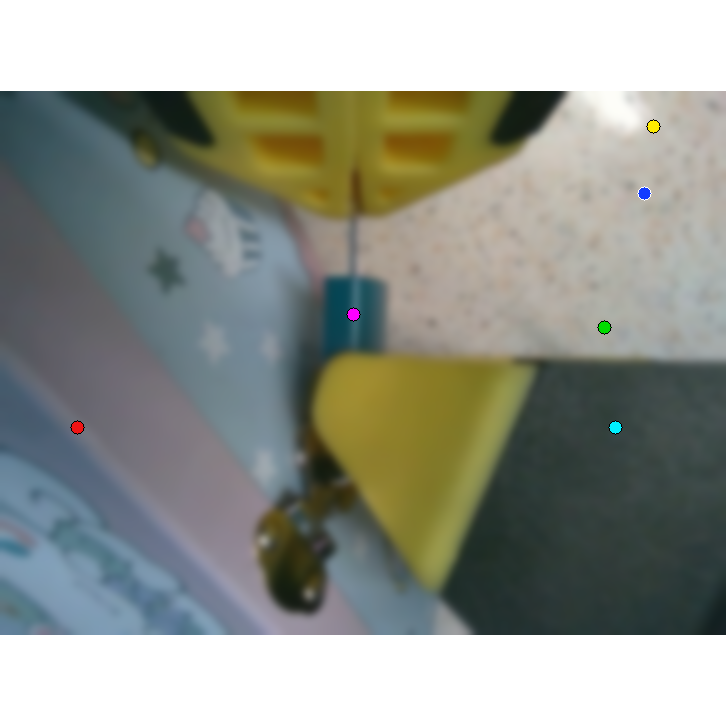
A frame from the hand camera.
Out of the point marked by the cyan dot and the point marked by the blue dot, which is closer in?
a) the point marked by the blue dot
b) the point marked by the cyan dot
b

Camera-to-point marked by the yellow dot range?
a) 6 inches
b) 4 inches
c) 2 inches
a

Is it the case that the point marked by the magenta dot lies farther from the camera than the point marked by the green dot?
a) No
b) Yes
a

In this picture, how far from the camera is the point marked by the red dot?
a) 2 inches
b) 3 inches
a

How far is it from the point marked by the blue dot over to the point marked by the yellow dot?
1 inch.

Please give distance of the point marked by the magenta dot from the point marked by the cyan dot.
2 inches.

